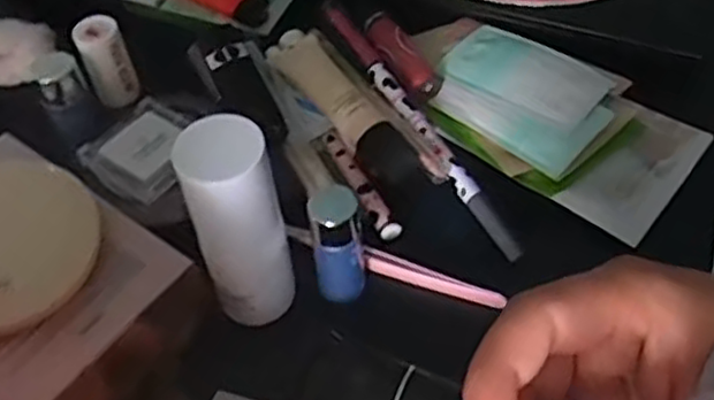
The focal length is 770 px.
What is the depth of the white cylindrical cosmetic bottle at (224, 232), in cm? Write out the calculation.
Endpoints: (207, 116), (273, 321)
Physical size ≈ 8.4 cm
Size in pixels = sqrt((273 - 207)^2 + (321 - 116)^2) = 215 px
Distance from the camera = focal length * physical size / size in pixels = 770 * 8.4 / 215 = 30.1 cm
